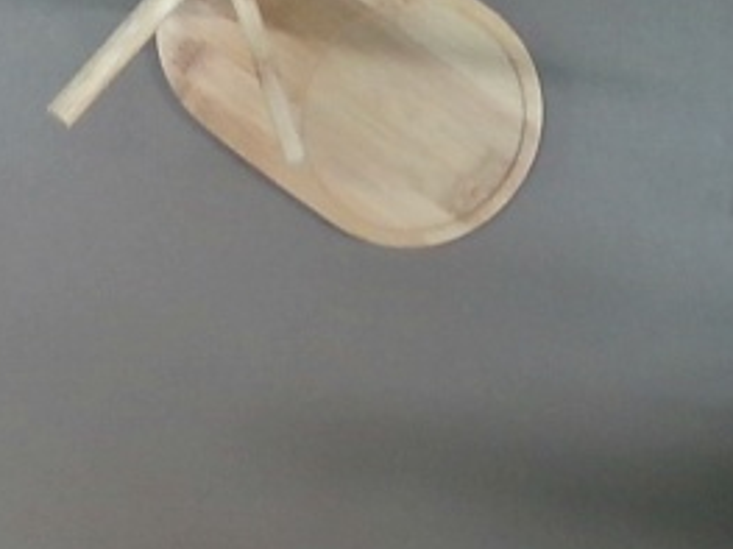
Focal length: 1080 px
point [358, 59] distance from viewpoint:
587mm
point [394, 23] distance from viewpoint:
588mm
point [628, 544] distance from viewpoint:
659mm
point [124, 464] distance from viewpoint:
608mm
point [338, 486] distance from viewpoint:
628mm
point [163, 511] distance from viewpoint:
615mm
